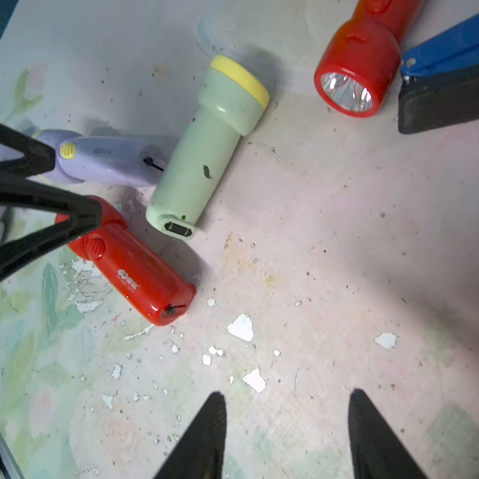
Teleop question: on the wrist feed, do I drive up or down to aim at the red flashlight at x=360, y=60? Format: JSON
=> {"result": "up"}
How far in the gripper's pointing direction does the red flashlight at x=360, y=60 lie beyond the fingertips (centimeters)? Format: JSON
=> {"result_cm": 11.9}
Which direction and how far sideways to align the fingertips with the red flashlight at x=360, y=60 (centimeters)? Format: JSON Count right as positive.
=> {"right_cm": 4.3}
